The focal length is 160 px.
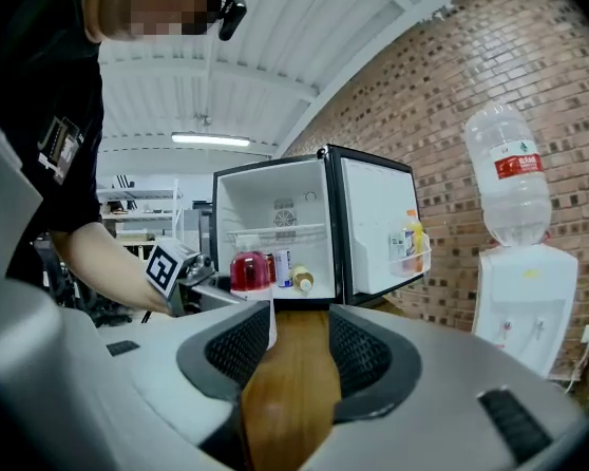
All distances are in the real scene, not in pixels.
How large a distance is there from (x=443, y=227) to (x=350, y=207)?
0.73 metres

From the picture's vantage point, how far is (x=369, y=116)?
100.2 cm

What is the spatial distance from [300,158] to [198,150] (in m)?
3.36

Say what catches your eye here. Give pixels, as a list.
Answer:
- bottle [249,271]

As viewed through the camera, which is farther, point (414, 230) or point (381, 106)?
point (381, 106)

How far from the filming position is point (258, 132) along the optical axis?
254.3 cm

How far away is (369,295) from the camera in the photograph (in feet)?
1.32

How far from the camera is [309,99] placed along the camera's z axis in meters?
1.64

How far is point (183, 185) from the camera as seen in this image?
4.80 metres

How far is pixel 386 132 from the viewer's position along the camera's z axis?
0.91 meters

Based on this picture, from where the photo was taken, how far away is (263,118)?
2194mm

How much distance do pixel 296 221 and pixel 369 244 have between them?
1.097 feet

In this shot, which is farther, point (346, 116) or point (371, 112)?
point (346, 116)

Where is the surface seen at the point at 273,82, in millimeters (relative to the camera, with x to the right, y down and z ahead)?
(-269, -1744, 1386)

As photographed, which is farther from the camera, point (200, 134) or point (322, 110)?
point (200, 134)

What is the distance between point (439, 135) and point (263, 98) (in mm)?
2182

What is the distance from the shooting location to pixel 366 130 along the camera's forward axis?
105.6cm

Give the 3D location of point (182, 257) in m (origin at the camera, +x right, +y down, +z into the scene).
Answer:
(-0.165, 0.033, 0.210)
